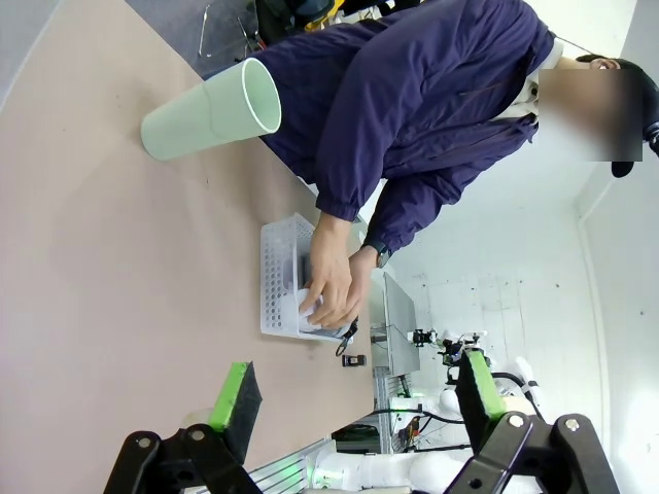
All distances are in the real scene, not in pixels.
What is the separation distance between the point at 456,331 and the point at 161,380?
11.082 feet

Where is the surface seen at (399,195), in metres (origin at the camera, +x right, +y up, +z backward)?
(0.133, 0.151, -0.780)

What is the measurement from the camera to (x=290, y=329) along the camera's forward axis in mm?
594

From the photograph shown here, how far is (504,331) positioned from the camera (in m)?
3.26

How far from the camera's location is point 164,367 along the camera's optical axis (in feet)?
1.27

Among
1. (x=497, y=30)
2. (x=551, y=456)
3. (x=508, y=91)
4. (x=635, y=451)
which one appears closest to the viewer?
(x=551, y=456)

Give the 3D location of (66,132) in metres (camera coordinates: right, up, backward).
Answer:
(-0.272, 0.134, -0.288)

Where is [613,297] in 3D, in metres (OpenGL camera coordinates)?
(2.384, -0.280, -2.594)

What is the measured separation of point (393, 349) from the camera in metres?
2.02

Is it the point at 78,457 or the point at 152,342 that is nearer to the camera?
the point at 78,457

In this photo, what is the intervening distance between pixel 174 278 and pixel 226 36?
2617 millimetres

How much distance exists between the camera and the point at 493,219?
356.4cm

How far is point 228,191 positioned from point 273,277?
0.532 feet

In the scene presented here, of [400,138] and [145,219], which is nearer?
[145,219]

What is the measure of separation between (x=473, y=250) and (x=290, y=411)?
327.6 cm

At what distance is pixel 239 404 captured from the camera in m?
0.11

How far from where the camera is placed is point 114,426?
303 millimetres

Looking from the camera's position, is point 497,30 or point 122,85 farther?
point 497,30

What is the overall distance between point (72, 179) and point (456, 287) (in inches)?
140.20

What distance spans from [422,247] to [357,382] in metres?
2.87

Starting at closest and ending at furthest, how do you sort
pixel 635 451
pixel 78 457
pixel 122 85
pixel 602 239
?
pixel 78 457 → pixel 122 85 → pixel 635 451 → pixel 602 239

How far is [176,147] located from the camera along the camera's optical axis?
397mm

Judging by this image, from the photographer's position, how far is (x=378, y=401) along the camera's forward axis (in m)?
2.03
